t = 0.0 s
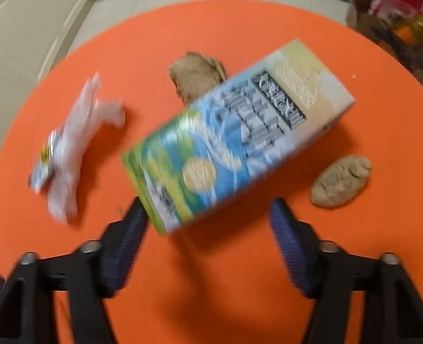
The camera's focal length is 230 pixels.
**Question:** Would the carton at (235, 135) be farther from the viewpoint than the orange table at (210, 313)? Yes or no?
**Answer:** No

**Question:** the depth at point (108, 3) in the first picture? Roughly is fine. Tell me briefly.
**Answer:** Approximately 115 cm.

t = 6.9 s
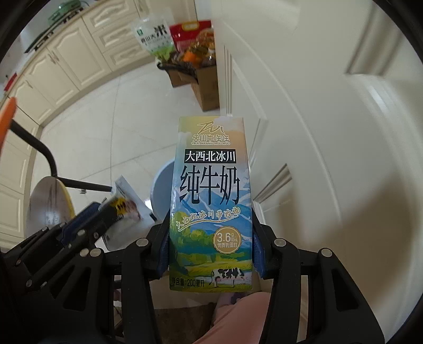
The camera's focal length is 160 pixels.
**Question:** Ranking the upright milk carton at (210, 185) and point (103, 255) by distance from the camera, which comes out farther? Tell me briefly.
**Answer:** The upright milk carton at (210, 185) is the farther one.

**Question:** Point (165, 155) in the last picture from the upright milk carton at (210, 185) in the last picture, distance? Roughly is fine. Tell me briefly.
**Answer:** approx 72 cm

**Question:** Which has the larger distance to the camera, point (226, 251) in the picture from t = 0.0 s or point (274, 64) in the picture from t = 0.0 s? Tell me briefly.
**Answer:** Point (226, 251) in the picture from t = 0.0 s, by depth.

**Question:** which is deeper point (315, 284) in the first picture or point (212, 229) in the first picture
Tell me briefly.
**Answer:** Point (212, 229) in the first picture sits farther back.

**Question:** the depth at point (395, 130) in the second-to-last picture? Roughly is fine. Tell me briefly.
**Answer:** The camera is 11 cm from point (395, 130) in the second-to-last picture.

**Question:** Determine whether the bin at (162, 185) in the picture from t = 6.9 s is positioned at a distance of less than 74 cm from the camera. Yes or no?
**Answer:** Yes

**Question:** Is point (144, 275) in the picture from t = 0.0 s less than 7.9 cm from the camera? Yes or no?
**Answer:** No

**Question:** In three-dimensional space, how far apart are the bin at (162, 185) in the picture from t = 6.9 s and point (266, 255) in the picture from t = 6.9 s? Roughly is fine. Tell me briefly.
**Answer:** That's roughly 45 cm.

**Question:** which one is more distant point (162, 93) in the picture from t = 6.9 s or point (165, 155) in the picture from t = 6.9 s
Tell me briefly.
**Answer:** My answer is point (162, 93) in the picture from t = 6.9 s.

